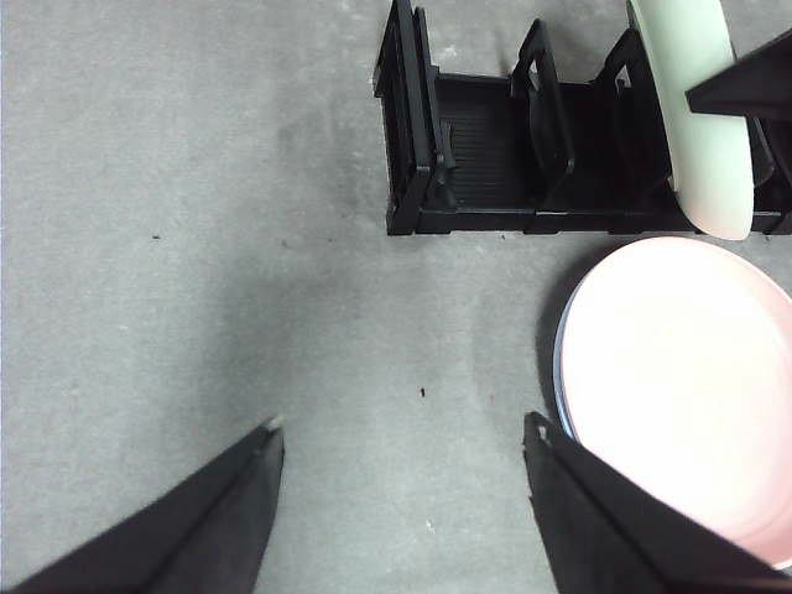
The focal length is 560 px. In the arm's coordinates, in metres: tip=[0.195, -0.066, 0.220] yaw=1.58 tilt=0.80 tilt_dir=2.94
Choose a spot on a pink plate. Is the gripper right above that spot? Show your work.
Pink plate: pixel (675, 347)
Going straight down, the gripper lands at: (331, 500)
Offset right in the image ≈ 0.221 m
Offset up in the image ≈ 0.098 m
Image right, in the arm's axes = (cos(yaw), sin(yaw)) = (cos(1.58), sin(1.58)) = (-0.009, 1.000)
Image up, in the arm's axes = (-sin(yaw), cos(yaw)) = (-1.000, -0.009)
Move = offset right * image right + offset up * image up = 0.221 * (-0.009, 1.000) + 0.098 * (-1.000, -0.009) = (-0.100, 0.220) m
New position = tip + move = (0.195, -0.066) + (-0.100, 0.220) = (0.095, 0.154) m
Length of the move = sqrt((-0.100)^2 + 0.220^2) = 0.242 m
Lined up (within 0.02 m)? 0.242 >= 0.02, so no
